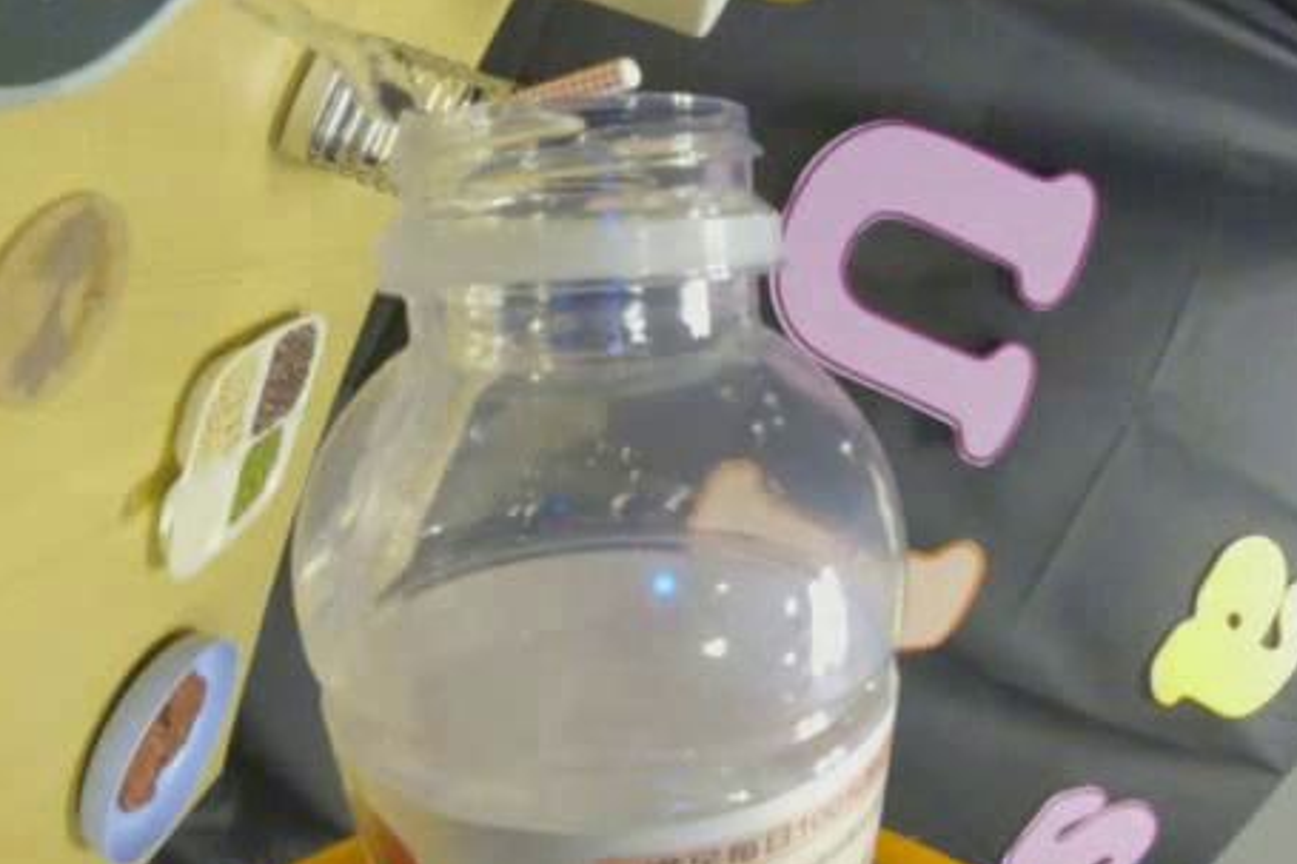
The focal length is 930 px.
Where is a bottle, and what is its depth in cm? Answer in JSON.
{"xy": [597, 557], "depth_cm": 8.3}
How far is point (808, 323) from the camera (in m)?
0.831
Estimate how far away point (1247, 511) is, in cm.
93.3
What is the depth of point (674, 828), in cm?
8.2
